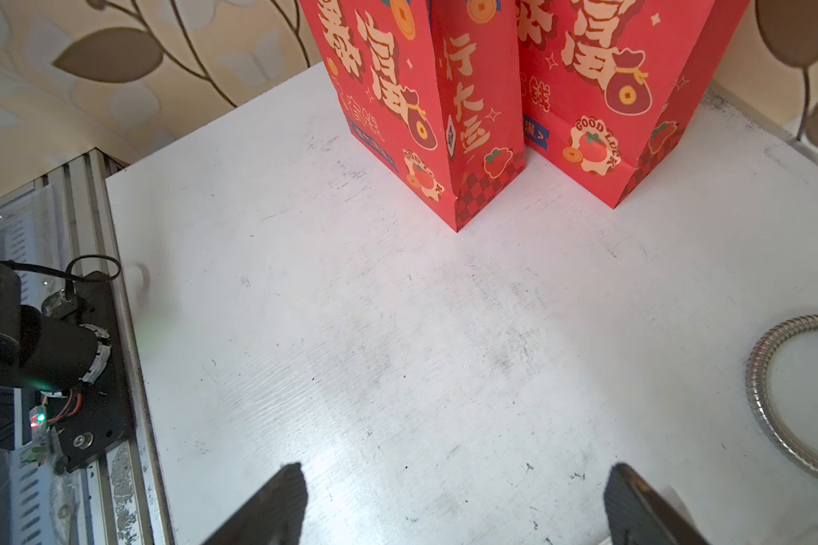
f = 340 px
**Question:** Relative to the hand, does the bag seen at [424, 75] fall on the left or right?
**Answer:** left

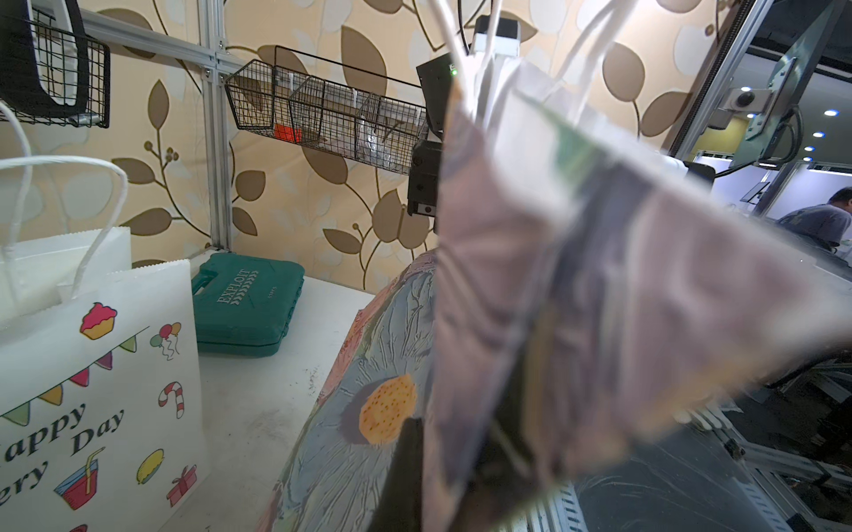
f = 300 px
**Question:** Relative to the hand, does the white paper bag seen at [104, 447] fall on the left or right?
**Answer:** left

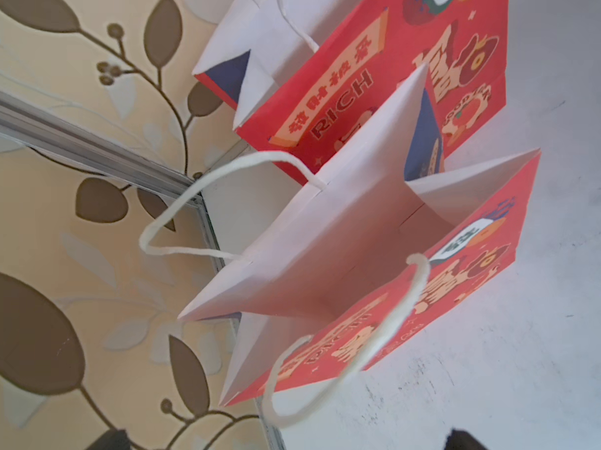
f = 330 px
**Question:** Relative to the hand, does the bag seen at [431, 16] fall on the left or right?
**Answer:** right

